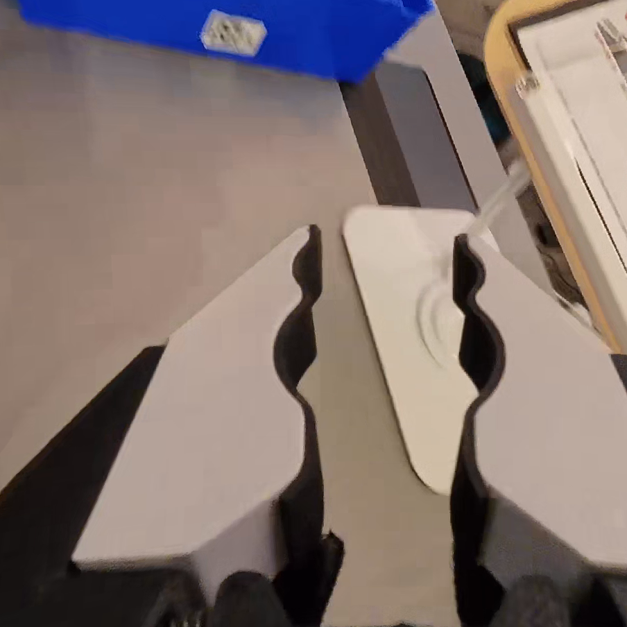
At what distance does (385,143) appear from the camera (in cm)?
49.8

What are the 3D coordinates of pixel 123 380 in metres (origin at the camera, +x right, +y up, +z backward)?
(-0.028, -0.010, -0.092)

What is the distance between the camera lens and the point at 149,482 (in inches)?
2.97

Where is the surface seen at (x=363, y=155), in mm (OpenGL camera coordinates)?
(46, 140, -480)

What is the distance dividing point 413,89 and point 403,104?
0.104 feet

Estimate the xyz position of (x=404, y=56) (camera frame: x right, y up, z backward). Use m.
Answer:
(0.098, 0.270, -0.563)

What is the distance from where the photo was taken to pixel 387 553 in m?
0.351

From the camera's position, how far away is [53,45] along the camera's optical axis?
38.9 centimetres

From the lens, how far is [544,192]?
0.309 meters

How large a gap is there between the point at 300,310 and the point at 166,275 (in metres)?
0.272

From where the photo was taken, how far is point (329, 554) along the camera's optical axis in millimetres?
334

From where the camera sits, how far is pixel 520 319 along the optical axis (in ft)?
0.318

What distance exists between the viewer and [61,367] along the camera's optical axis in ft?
1.041

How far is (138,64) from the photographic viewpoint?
0.412 metres
